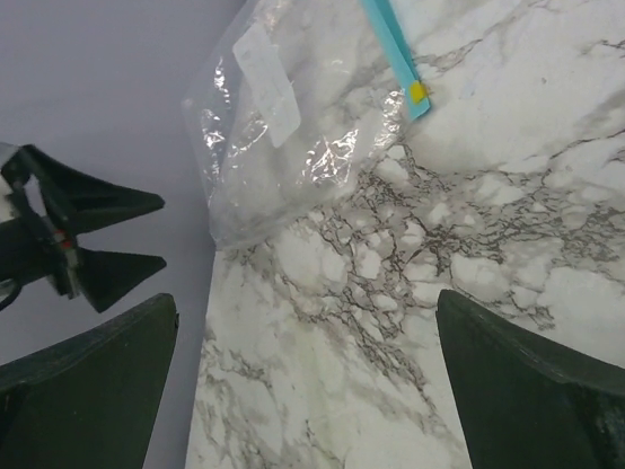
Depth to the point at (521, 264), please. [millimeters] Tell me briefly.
Roughly 223 mm from the viewpoint.
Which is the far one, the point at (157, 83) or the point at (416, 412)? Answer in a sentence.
The point at (157, 83) is deeper.
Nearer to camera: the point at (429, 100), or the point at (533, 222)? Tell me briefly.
The point at (533, 222), it seems.
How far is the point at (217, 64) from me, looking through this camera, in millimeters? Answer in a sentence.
I'd say 586 mm.
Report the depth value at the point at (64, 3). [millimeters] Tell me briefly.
Looks like 504 mm.
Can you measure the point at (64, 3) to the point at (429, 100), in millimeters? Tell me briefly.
About 447 mm apart.
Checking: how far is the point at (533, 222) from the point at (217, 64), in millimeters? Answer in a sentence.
It's about 486 mm.
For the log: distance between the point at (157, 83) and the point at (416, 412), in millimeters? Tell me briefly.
approx 492 mm
